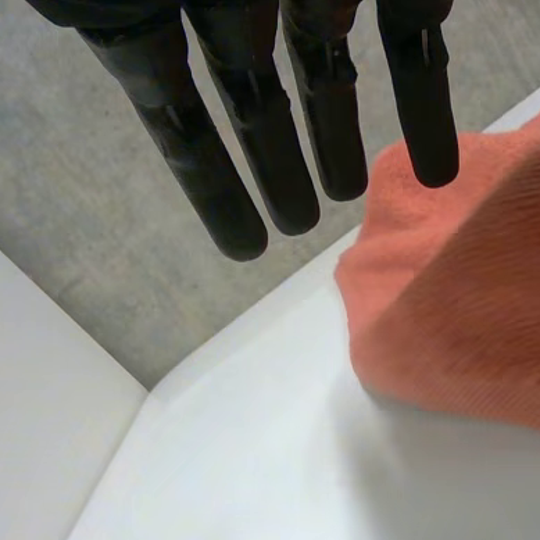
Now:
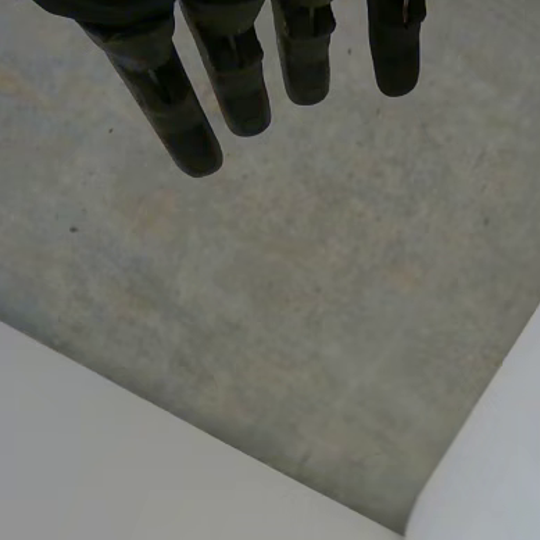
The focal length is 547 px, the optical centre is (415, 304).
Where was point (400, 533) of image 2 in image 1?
[147, 389]
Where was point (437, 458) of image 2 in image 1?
[214, 331]
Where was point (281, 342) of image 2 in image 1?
[86, 154]
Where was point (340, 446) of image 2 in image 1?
[116, 284]
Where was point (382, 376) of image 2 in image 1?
[184, 231]
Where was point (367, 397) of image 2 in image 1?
[161, 246]
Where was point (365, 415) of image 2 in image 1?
[153, 263]
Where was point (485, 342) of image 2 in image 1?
[299, 236]
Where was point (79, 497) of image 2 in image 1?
out of view
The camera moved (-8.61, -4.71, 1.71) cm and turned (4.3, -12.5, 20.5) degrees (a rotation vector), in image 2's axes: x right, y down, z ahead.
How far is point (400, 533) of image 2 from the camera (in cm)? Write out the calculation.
In image 1: (147, 389)
Lens distortion: small
With the camera's turn undone = (147, 389) rotated by (-4.3, 12.5, -20.5) degrees = (327, 488)
Shift in x = 327 − 400 = -73 px
Pixels from centre = 327 − 415 = -88 px
Depth = (focal length × move right − pixels from centre × move ahead) / shift = (547 × (-8.61) − (-88) × 1.71) / (-73) = (-4709.67 − (-150.48)) / (-73) = -4559.19 / (-73) = 62.5 cm
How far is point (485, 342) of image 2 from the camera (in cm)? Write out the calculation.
In image 1: (299, 236)
Lens distortion: small
With the camera's turn undone = (299, 236) rotated by (-4.3, 12.5, -20.5) degrees = (409, 301)
Shift in x = 409 − 485 = -76 px
Pixels from centre = 409 − 415 = -6 px
Depth = (focal length × move right − pixels from centre × move ahead) / shift = (547 × (-8.61) − (-6) × 1.71) / (-76) = (-4709.67 − (-10.26)) / (-76) = -4699.41 / (-76) = 61.8 cm
